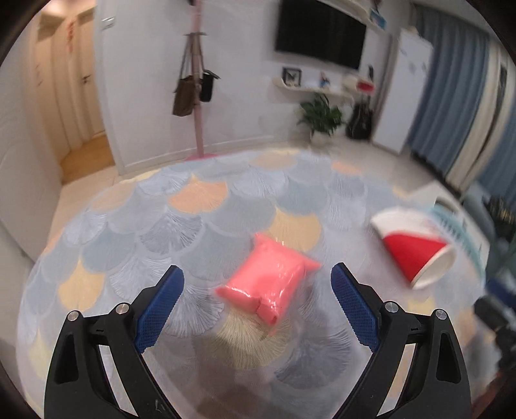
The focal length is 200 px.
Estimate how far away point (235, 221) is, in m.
0.173
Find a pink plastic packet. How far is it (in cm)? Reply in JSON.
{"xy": [262, 287], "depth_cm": 11.3}
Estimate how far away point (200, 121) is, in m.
1.222
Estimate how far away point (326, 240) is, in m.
0.167
